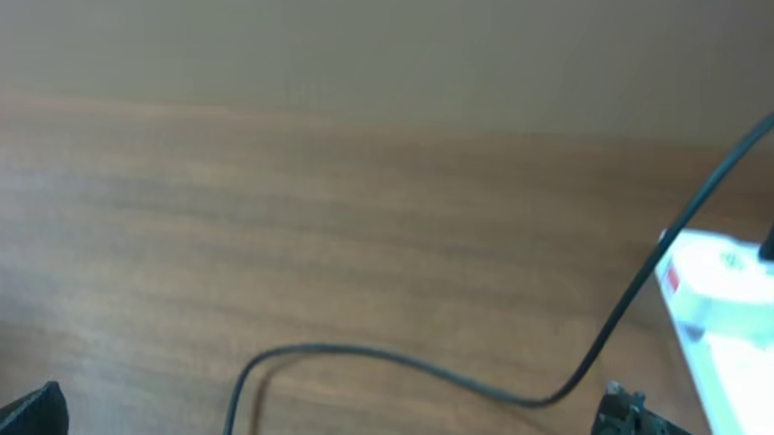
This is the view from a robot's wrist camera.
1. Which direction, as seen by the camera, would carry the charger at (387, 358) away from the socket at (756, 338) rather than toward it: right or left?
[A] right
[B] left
[B]
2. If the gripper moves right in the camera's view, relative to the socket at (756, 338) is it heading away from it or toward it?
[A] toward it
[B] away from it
[A]
